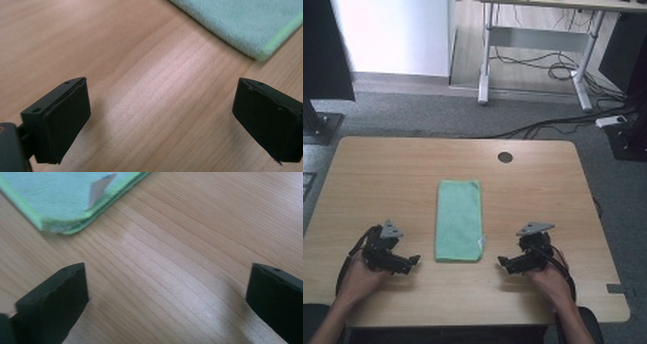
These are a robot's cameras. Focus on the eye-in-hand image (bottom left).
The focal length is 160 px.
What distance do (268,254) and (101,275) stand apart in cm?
11.7

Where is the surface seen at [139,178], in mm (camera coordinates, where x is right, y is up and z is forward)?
(-10, 70, 143)

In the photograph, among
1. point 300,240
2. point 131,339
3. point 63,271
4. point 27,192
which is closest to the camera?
point 63,271

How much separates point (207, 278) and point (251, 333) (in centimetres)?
3.9

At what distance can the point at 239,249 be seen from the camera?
0.380 ft

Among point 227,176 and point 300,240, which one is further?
point 227,176

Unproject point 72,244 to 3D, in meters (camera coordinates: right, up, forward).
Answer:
(-0.060, 0.011, 0.124)

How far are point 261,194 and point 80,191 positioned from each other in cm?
15.5

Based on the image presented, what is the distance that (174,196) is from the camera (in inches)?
5.44

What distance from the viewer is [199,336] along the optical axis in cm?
9.5

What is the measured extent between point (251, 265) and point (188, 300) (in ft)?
0.166

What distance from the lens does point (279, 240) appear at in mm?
117

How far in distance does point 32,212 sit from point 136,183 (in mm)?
88

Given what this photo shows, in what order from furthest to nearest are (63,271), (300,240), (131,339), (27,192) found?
1. (27,192)
2. (300,240)
3. (131,339)
4. (63,271)

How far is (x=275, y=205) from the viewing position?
13.0 cm

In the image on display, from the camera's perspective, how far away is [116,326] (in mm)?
99

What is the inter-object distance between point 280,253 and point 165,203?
92 millimetres

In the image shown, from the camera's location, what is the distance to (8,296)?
110mm

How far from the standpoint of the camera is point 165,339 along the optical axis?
95mm

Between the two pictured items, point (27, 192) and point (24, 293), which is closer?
point (24, 293)

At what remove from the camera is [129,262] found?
11.6 cm

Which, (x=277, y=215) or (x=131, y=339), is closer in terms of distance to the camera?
(x=131, y=339)

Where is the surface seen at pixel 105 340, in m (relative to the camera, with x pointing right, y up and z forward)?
(-0.027, -0.049, 0.096)
